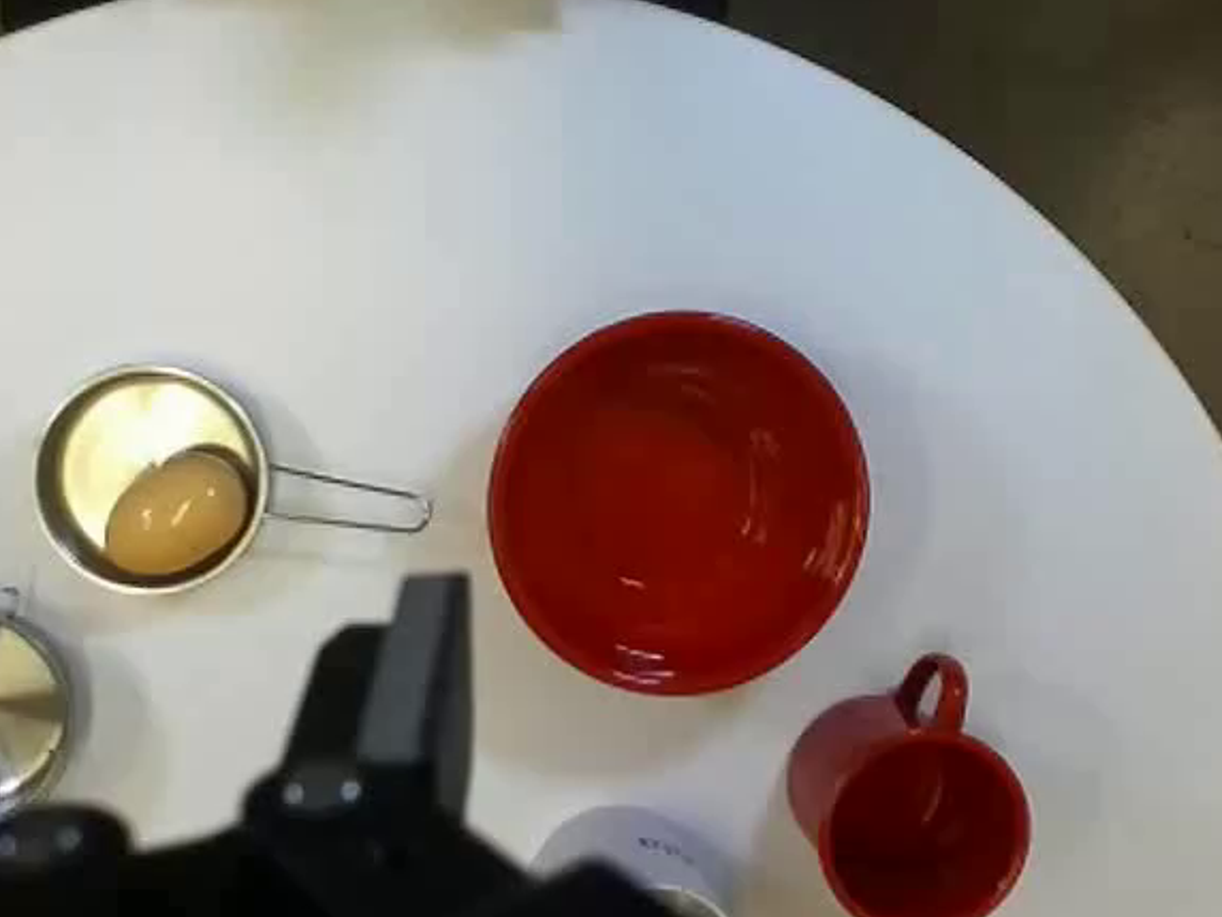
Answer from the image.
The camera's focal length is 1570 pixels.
(1) how long is the thing, the egg
In centimeters, please. Roughly is fine.
Solution: 7 cm
(2) Find the distance between the red bowl and the camera. In centimeters, please. Roughly is fine.
Solution: 68 cm
(3) What width must the gripper clear to close on the egg? In centimeters, please. Roughly is fine.
Solution: 5 cm
(4) Grasp planning: width of the red bowl? In centimeters, please. Roughly is fine.
Solution: 15 cm
